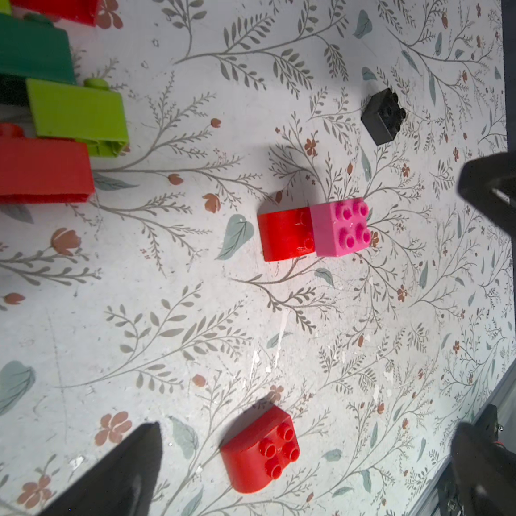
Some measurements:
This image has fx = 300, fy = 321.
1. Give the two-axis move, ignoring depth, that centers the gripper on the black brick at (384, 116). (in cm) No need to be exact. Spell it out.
seven centimetres to the right, eight centimetres up
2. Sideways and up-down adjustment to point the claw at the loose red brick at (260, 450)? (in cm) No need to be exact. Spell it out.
three centimetres to the left, ten centimetres down
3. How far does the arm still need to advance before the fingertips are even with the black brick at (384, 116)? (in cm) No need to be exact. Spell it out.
twenty-four centimetres
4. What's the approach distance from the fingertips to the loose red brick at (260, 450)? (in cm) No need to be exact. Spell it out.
six centimetres
